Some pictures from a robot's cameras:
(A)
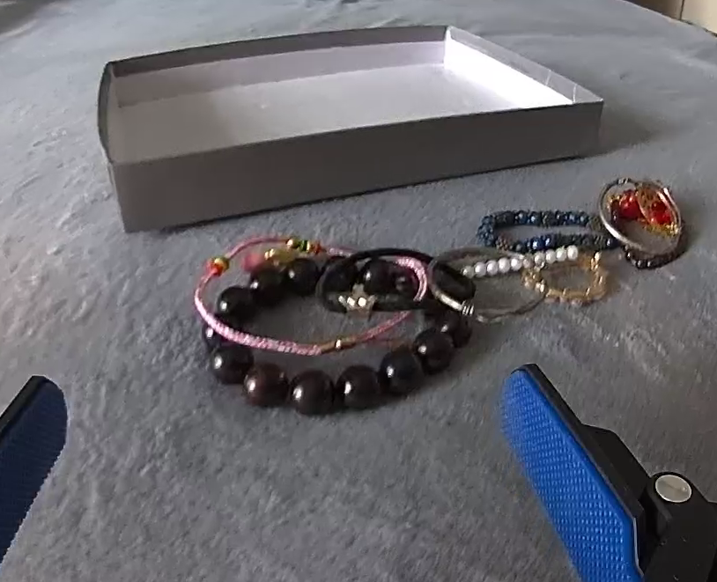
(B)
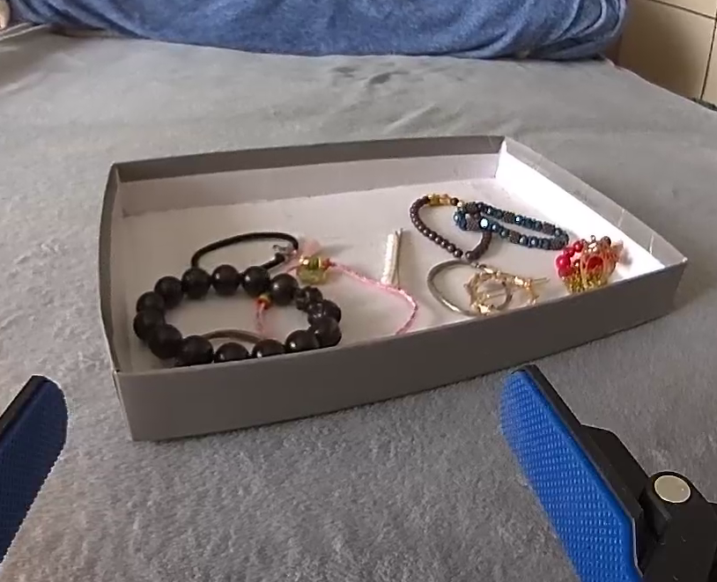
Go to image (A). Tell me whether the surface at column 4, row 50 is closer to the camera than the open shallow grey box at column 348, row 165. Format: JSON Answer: {"result": false}
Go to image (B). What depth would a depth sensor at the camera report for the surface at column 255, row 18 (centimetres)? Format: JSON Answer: {"result_cm": 87.9}
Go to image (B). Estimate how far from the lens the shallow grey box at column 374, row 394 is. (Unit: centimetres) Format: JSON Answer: {"result_cm": 20.9}
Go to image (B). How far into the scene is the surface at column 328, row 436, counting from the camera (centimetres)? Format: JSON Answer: {"result_cm": 19.9}
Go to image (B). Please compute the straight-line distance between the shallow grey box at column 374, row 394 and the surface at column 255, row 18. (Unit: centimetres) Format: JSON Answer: {"result_cm": 87.5}
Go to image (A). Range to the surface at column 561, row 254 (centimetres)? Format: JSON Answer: {"result_cm": 22.5}
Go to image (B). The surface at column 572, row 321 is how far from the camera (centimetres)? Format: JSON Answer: {"result_cm": 23.7}
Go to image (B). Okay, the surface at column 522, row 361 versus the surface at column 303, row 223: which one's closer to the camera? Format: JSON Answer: {"result": "surface at column 522, row 361"}
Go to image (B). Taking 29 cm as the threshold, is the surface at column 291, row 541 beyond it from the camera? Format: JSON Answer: {"result": false}
